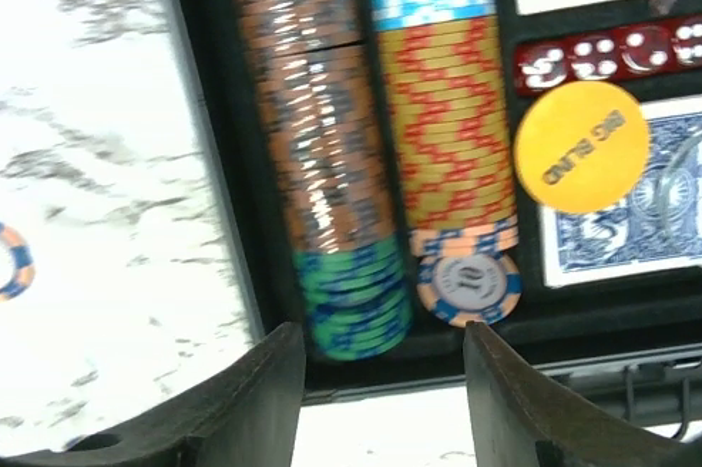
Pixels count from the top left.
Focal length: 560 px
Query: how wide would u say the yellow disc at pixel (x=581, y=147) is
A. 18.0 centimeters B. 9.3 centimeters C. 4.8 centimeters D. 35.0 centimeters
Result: C.
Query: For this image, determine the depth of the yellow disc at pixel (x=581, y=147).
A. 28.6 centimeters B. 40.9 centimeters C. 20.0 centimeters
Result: C.
